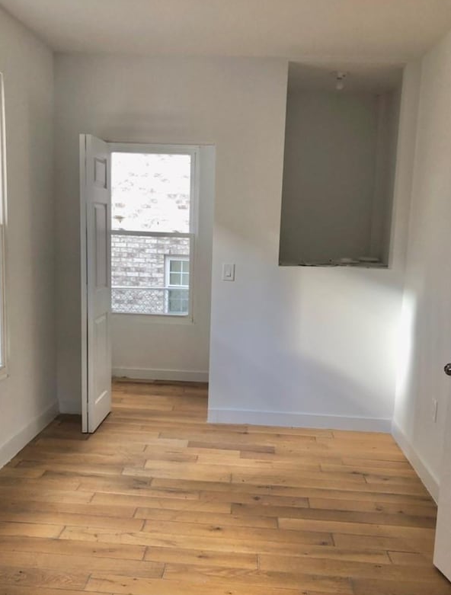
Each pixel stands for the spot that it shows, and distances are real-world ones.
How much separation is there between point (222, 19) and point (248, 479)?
8.44 ft

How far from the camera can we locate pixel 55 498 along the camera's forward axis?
104 inches

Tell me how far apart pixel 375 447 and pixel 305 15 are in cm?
268

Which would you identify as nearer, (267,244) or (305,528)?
(305,528)

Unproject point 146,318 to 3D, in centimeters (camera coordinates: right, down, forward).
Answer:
(-75, 20, 485)

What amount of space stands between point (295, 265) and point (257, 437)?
1.24 metres

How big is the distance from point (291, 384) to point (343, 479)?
0.88m

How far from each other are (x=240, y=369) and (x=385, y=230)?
1532 millimetres

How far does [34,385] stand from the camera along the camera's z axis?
3.41 metres

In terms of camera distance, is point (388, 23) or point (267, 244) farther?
point (267, 244)

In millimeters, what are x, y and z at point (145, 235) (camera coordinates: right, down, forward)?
(-748, -581, 4762)

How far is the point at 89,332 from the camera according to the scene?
3372 millimetres

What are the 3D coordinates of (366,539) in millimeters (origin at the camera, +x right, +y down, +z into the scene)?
(670, 1144, 2417)

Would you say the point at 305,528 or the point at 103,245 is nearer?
the point at 305,528

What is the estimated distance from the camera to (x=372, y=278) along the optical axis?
3.61m

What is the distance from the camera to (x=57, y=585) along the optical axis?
79.5 inches

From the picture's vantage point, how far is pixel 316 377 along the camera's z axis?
12.2ft

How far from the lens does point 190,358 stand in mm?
4847

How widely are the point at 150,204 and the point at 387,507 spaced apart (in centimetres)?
323

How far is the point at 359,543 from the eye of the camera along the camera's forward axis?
238 cm

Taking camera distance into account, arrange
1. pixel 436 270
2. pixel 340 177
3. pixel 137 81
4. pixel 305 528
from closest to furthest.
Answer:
pixel 305 528 < pixel 436 270 < pixel 137 81 < pixel 340 177

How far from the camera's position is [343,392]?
3.72 m

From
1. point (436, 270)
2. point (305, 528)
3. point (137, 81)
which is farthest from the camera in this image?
point (137, 81)
